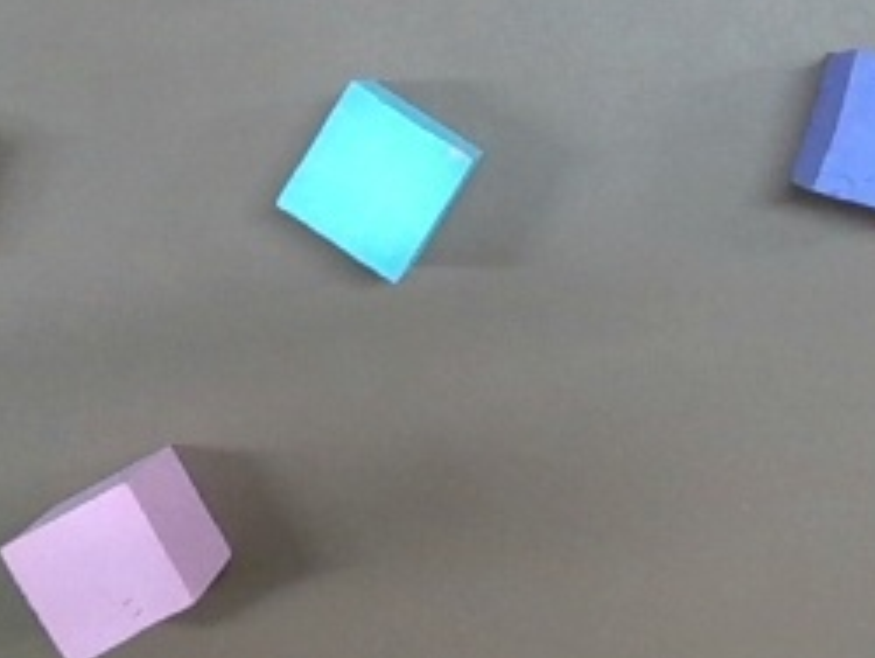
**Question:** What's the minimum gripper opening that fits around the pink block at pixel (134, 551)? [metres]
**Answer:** ~0.081 m

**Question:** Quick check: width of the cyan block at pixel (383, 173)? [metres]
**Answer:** ~0.059 m

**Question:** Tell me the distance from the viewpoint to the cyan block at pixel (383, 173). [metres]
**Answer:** ~0.550 m

